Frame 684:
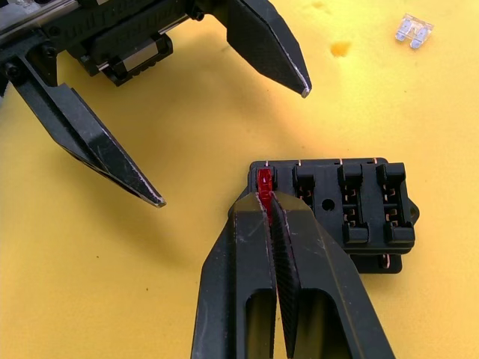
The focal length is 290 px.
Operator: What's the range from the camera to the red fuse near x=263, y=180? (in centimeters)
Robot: about 11.9 cm
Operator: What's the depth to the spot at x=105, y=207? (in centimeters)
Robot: about 12.9 cm
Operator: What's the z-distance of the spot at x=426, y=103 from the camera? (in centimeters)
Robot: about 16.3 cm
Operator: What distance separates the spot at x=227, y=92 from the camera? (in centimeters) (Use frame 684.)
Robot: about 15.5 cm
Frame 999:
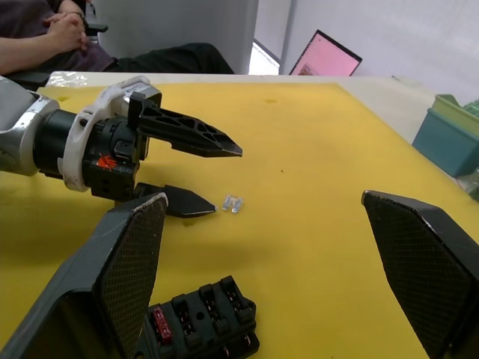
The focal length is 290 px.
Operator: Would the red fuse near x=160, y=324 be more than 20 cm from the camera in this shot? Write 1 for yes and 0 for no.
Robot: 0
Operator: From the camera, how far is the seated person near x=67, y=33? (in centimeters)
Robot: about 83.5 cm
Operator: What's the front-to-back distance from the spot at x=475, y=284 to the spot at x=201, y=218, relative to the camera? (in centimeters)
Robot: about 21.0 cm
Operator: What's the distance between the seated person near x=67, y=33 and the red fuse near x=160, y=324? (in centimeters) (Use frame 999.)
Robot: about 95.5 cm
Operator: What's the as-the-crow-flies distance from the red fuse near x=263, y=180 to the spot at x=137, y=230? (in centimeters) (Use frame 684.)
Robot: about 5.9 cm
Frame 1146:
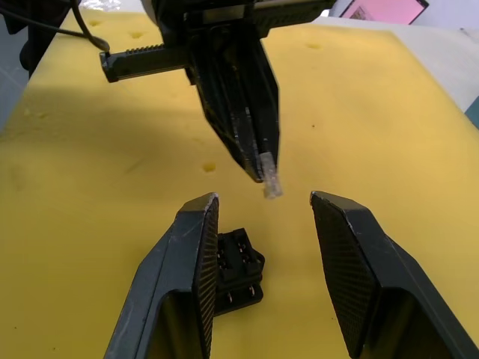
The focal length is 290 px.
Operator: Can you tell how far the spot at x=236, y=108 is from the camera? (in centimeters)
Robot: about 12.1 cm
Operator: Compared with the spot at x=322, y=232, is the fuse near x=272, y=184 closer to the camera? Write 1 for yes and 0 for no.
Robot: 0
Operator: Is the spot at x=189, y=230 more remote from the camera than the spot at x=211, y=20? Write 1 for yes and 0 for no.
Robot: 0
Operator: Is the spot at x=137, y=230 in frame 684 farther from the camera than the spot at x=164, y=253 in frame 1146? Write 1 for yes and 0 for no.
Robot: 1
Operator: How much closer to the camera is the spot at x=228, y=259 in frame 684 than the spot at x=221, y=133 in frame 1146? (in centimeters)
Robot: 5.5 cm
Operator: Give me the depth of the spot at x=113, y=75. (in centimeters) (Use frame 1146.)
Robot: about 14.3 cm
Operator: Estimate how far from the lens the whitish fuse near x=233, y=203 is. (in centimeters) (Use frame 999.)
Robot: about 28.8 cm
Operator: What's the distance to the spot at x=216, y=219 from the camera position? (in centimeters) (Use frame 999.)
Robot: about 26.9 cm
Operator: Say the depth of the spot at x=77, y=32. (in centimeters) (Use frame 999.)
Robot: about 84.8 cm
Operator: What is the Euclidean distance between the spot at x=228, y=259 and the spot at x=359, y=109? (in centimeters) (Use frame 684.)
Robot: about 12.7 cm
